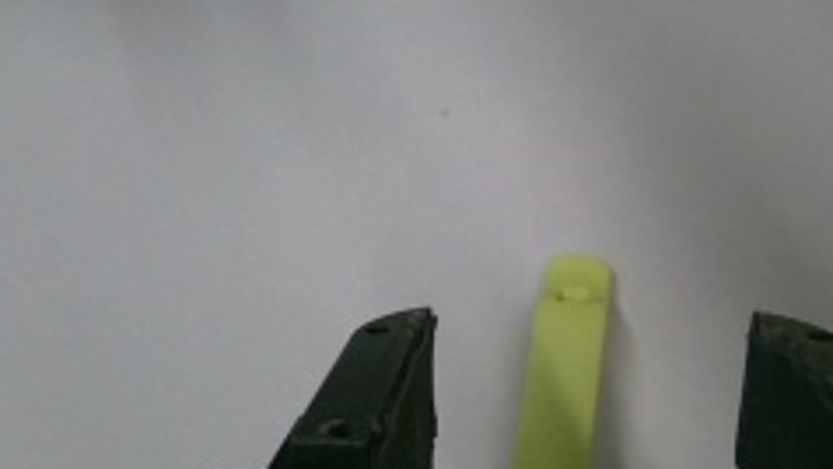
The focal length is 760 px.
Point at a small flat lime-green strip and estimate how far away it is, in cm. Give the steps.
Location: (558, 449)
Endpoints: (517, 437), (594, 447)
Size in the image = sqrt((594 - 517)^2 + (447 - 437)^2) = 78 px
True size: about 1.3 cm
Depth = focal length * true size / size in the image = 760 * 1.3 / 78 = 12.7 cm
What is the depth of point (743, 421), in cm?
10.1
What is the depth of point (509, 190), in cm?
16.3
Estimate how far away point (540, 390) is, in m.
0.135
